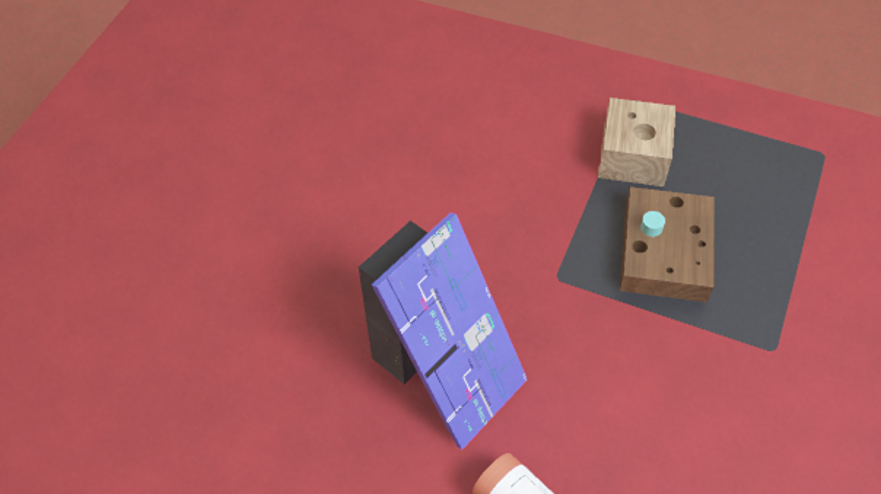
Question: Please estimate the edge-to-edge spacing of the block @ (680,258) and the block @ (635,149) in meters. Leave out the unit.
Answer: 0.03

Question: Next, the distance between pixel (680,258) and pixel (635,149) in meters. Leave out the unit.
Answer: 0.13

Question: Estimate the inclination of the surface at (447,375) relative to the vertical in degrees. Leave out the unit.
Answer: 27

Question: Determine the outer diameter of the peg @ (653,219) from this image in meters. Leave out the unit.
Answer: 0.02

